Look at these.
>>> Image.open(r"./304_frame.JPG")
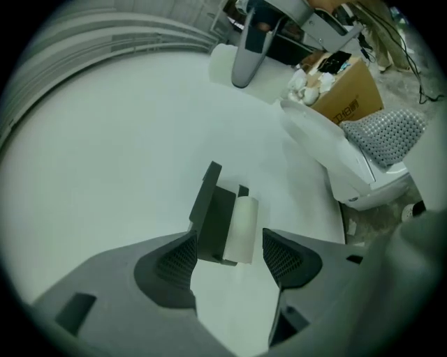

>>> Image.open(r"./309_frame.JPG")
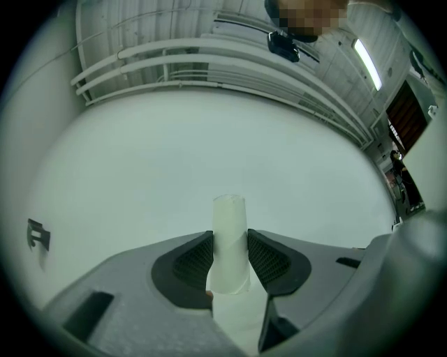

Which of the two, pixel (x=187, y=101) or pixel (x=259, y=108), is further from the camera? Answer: Pixel (x=259, y=108).
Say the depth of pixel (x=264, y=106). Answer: 94.5 centimeters.
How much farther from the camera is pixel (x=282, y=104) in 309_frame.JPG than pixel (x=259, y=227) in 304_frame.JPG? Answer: 76.5 centimeters.
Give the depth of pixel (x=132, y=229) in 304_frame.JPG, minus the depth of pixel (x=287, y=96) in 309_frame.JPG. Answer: -87.5 centimeters.
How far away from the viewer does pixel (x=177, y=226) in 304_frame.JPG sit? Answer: 19.1 centimeters.
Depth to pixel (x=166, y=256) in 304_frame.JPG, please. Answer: 4.5 centimeters.
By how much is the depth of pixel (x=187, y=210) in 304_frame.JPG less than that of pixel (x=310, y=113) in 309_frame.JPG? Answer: 86.2 centimeters.
